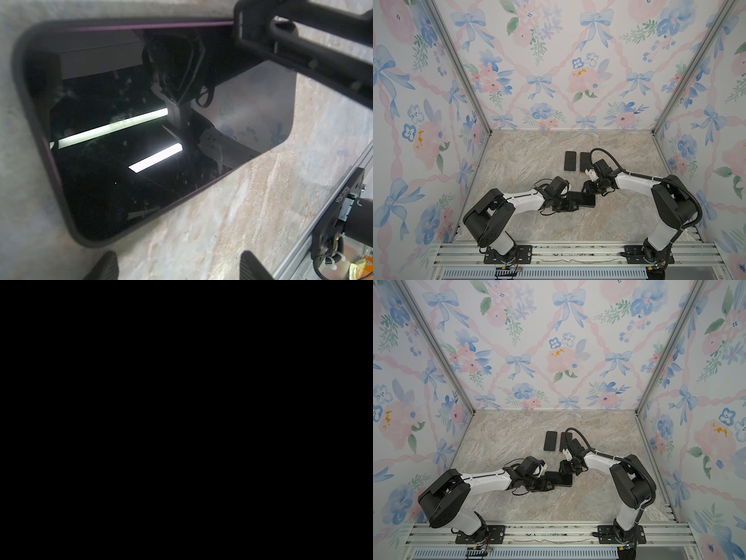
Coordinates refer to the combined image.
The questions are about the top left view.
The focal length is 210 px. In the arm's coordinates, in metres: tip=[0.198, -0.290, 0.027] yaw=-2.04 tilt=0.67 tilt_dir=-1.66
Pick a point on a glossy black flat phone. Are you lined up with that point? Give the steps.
Glossy black flat phone: pixel (144, 151)
Where the gripper would land, going straight down: (153, 238)
Offset right in the picture ≈ -0.007 m
Offset up in the picture ≈ 0.046 m
Picture right, in the arm's axes = (cos(yaw), sin(yaw)) = (cos(-2.04), sin(-2.04)) = (-0.452, -0.892)
Picture up, in the arm's axes = (-sin(yaw), cos(yaw)) = (0.892, -0.452)
Move = offset right · picture right + offset up · picture up = -0.007 · (-0.452, -0.892) + 0.046 · (0.892, -0.452) = (0.044, -0.015) m
Target = tip + move = (0.198, -0.290) + (0.044, -0.015) = (0.242, -0.305) m
Distance to move = √(0.044² + (-0.015)²) = 0.046 m
Lined up (within 0.02 m)? 0.046 ≥ 0.02, so no
